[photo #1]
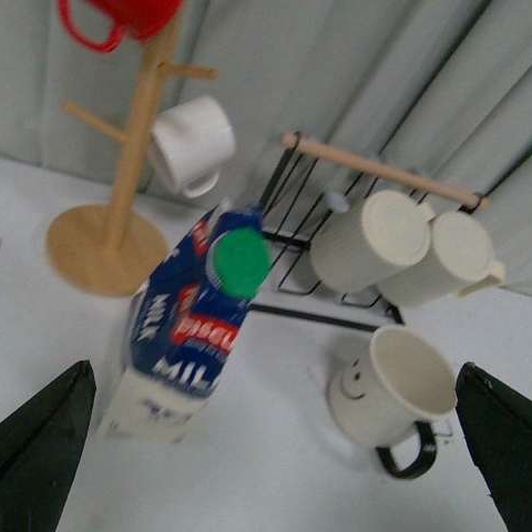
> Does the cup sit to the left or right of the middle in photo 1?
right
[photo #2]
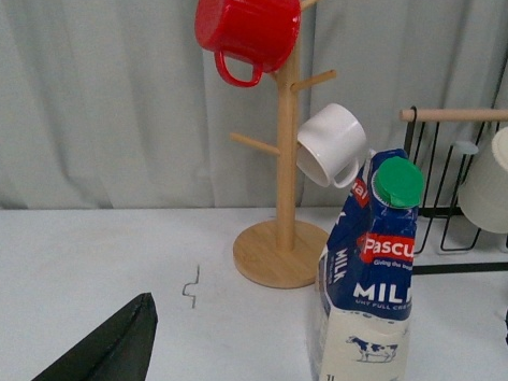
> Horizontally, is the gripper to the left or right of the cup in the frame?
left
